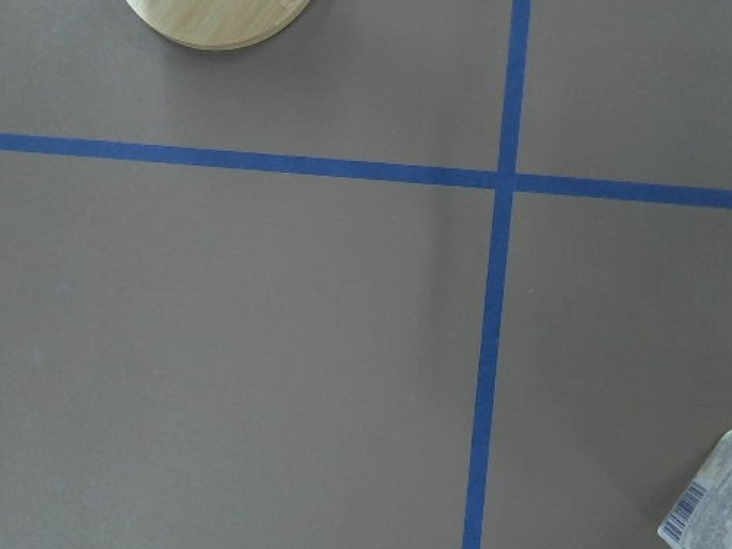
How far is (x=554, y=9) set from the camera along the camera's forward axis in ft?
1.271

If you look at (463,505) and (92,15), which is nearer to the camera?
(463,505)

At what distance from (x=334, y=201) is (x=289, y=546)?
0.650 ft

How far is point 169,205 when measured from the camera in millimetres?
394

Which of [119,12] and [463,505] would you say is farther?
[119,12]

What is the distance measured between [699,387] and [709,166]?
0.396 feet

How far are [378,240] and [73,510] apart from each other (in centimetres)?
23.7

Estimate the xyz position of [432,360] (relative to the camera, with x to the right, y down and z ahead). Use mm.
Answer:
(37, 49, 382)

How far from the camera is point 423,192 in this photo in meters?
0.387

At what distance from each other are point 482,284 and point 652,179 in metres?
0.109

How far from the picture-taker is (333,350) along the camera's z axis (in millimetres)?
385

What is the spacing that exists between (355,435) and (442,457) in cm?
5.0

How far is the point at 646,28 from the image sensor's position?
38.4cm

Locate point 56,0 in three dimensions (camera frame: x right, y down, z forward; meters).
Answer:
(-0.184, -0.162, 0.404)

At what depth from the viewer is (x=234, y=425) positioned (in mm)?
386

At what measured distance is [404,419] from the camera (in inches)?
15.00

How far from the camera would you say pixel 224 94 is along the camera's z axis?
0.396 m

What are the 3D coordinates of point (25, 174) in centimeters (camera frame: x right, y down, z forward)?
(-20.2, -5.9, 40.0)

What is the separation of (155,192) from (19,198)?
83 millimetres

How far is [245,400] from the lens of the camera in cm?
38.6
